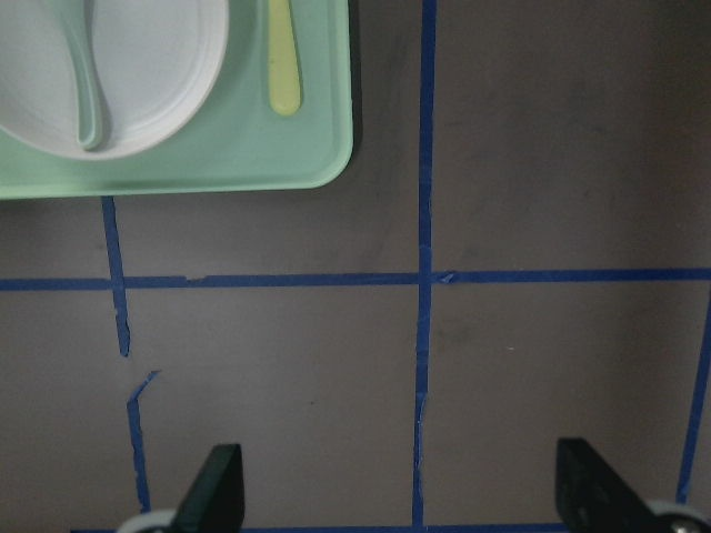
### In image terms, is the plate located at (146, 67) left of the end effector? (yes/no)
Yes

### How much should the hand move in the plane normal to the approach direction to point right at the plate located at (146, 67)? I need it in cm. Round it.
Shift 17 centimeters left and 18 centimeters up.

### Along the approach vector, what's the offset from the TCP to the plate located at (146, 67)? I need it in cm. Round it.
Something like 22 centimeters.

